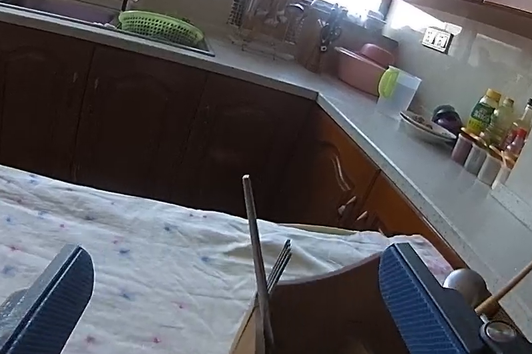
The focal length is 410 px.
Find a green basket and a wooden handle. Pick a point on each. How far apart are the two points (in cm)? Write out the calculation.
Green basket: at (165, 28), depth ≈ 125.9 cm
Wooden handle: at (491, 305), depth ≈ 21.9 cm
Offset across the image ≈ 59.5 cm
Depth offset = 125.9 − 21.9 = 104.0 cm
Distance = √(offset across the image² + depth offset²) = √(59.5² + 104.0²) = 119.8 cm
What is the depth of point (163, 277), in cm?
40.9
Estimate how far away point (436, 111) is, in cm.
134.6
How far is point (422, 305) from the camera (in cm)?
8.6
